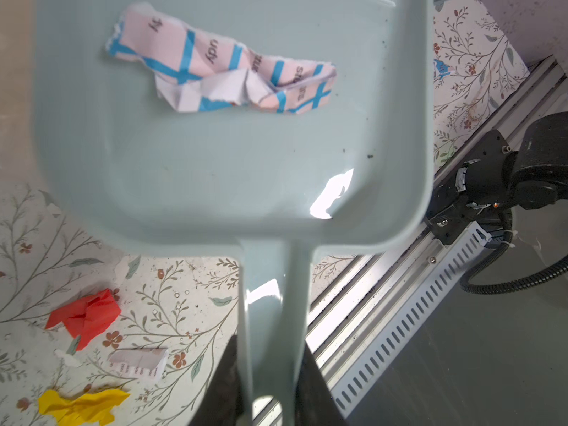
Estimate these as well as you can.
camera depth of the yellow scrap at pixel 81,405	9.4 inches.
deeper object, pixel 199,408 vs the pale blue-grey dustpan at pixel 241,154	The pale blue-grey dustpan at pixel 241,154.
closer: the red scrap at pixel 87,316 or pixel 483,341	The red scrap at pixel 87,316.
farther of the small white scrap at pixel 136,363 and pixel 298,409	The small white scrap at pixel 136,363.
pixel 298,360 distance from viewpoint	2.9 inches.
depth of pixel 239,204	3.6 inches.
